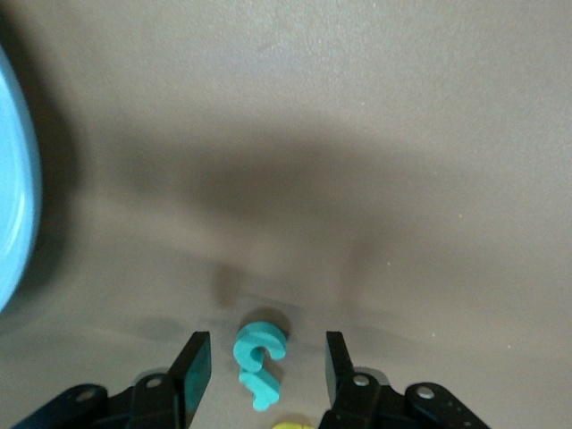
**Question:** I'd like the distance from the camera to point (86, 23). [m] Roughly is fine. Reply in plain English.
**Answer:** Looks like 0.12 m.

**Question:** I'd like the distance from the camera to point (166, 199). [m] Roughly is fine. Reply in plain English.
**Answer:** Looks like 0.15 m.

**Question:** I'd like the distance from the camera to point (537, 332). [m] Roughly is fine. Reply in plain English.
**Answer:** Looks like 0.17 m.

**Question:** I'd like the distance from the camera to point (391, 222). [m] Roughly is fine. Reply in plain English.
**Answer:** Looks like 0.15 m.

